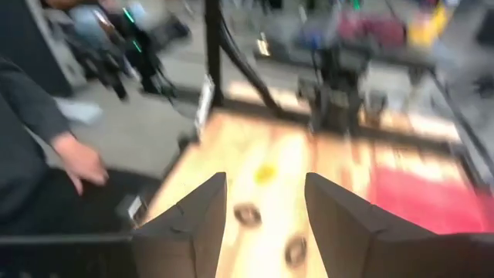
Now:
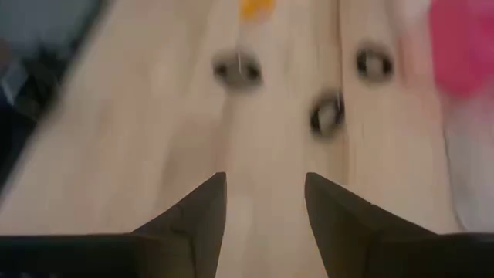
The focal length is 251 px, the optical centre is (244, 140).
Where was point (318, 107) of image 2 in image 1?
[290, 247]
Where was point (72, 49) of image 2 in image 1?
[156, 186]
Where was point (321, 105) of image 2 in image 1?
[293, 245]
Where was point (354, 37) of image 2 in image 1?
hidden
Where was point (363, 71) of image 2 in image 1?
hidden
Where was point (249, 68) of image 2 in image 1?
[255, 214]
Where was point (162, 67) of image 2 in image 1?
hidden
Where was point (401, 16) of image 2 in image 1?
[351, 193]
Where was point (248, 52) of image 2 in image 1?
[255, 203]
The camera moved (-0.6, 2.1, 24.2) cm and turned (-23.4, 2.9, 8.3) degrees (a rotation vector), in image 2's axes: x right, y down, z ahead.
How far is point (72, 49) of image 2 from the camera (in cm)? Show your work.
In image 1: (156, 186)
Lens distortion: small
Without the rotation = (156, 186) rotated by (23.4, -2.9, -8.3) degrees = (142, 96)
Shift in x = 142 − 72 = 70 px
Pixels from centre = 142 − 244 = -102 px
Depth = (focal length × move right − pixels from centre × move ahead) ÷ shift = (251 × (-0.6) − (-102) × 24.2) ÷ 70 = (-150.6 − (-2468.4)) ÷ 70 = 2317.8 ÷ 70 = 33.1 cm
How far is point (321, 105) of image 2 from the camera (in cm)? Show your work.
In image 1: (293, 245)
Lens distortion: small
Without the rotation = (293, 245) rotated by (23.4, -2.9, -8.3) degrees = (283, 130)
Shift in x = 283 − 321 = -38 px
Pixels from centre = 283 − 244 = 39 px
Depth = (focal length × move right − pixels from centre × move ahead) ÷ shift = (251 × (-0.6) − 39 × 24.2) ÷ (-38) = (-150.6 − 943.8) ÷ (-38) = -1094.4 ÷ (-38) = 28.8 cm
